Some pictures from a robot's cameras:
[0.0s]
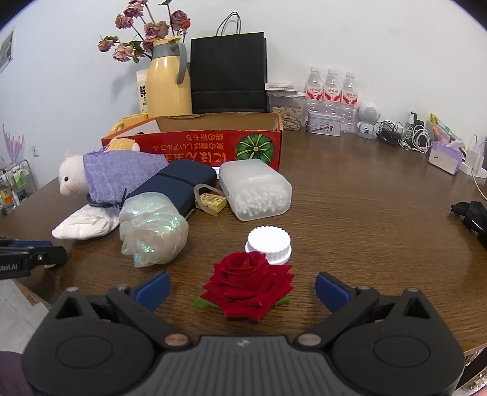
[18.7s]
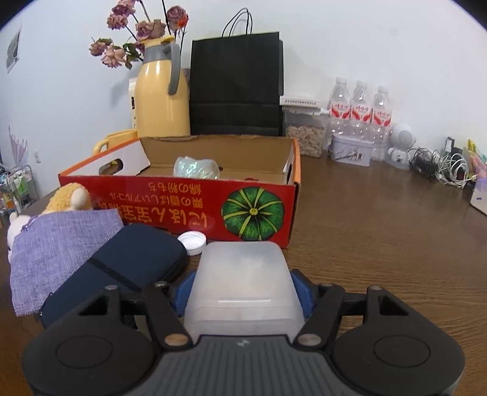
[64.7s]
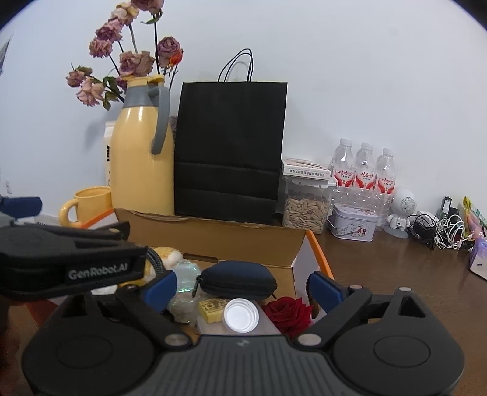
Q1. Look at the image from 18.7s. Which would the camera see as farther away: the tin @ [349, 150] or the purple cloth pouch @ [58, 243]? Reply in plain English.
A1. The tin, it's more distant.

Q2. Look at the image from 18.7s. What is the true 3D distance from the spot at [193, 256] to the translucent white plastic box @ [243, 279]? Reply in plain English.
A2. Estimated: 4.8 in.

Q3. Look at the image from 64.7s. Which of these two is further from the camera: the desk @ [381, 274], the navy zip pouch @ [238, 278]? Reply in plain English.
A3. I think the desk.

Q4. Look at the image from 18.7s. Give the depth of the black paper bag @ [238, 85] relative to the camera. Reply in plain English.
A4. Its depth is about 20.1 in.

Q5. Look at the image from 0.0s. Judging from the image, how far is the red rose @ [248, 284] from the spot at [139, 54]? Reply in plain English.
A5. Approximately 32.1 in.

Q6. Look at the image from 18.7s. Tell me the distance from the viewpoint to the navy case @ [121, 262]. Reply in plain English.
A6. Maybe 6.2 in.

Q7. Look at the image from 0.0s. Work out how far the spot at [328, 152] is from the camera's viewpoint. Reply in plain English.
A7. That's 18.5 in.

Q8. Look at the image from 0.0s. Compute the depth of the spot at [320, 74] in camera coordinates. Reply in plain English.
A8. About 25.2 in from the camera.

